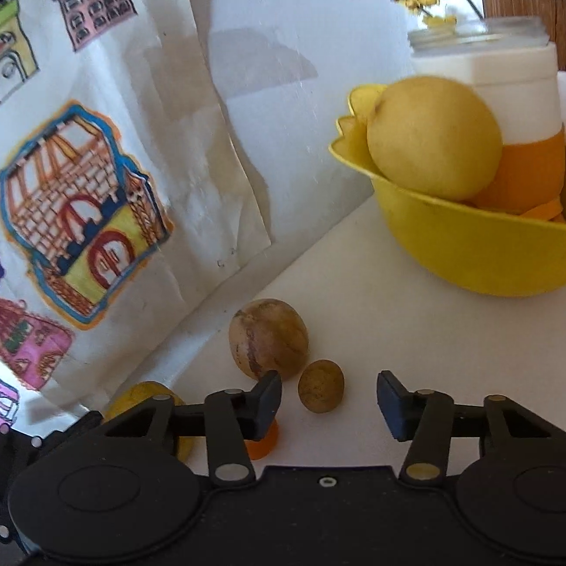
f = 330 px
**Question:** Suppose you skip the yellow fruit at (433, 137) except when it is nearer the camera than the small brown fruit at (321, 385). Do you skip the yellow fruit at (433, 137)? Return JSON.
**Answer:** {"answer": "no"}

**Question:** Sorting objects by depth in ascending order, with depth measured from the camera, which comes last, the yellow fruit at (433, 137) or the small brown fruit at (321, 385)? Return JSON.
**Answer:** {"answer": "the small brown fruit"}

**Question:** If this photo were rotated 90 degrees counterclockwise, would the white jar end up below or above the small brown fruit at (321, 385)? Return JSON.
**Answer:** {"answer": "above"}

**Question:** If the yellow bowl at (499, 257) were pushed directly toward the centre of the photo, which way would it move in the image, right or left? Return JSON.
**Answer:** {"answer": "left"}

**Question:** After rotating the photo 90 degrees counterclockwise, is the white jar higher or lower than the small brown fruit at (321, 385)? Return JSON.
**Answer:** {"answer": "higher"}

